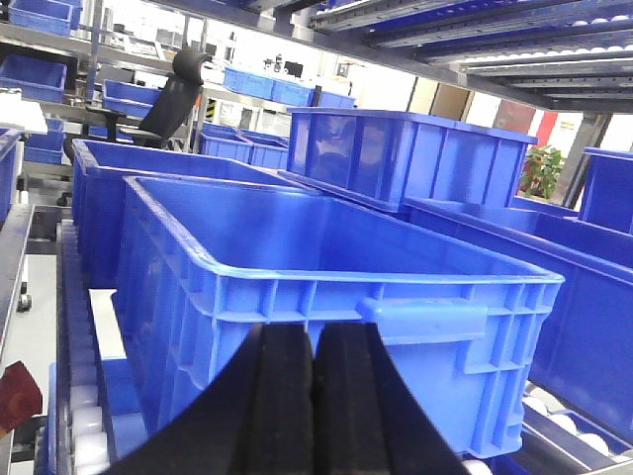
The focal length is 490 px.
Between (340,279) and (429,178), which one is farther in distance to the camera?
(429,178)

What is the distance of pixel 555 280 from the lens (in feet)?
1.376

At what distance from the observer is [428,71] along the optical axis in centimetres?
122.8

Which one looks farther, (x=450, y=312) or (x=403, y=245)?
(x=403, y=245)

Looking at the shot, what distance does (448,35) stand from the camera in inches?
37.55

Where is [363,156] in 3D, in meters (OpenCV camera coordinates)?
(0.100, -0.109, 0.904)

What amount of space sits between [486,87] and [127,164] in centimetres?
94.7

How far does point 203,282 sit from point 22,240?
1.840 ft

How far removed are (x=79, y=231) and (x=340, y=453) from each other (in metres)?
0.715

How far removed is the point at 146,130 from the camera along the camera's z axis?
2506 mm

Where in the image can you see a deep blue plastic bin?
(336, 298)

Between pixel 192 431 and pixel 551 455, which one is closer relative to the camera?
pixel 192 431

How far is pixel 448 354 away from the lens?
0.381m

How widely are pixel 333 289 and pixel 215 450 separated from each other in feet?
0.767

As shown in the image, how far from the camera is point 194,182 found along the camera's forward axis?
648 mm

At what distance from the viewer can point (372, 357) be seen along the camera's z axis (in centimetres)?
10.3

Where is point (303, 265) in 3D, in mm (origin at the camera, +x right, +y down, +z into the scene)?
(-10, 77, 750)

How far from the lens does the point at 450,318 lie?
13.42 inches
